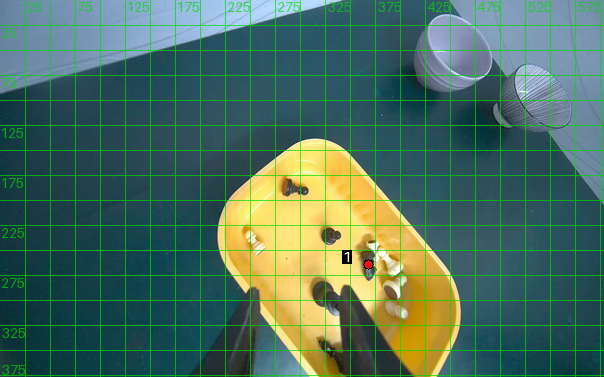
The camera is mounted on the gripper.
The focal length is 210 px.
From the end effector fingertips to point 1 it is 188 mm.
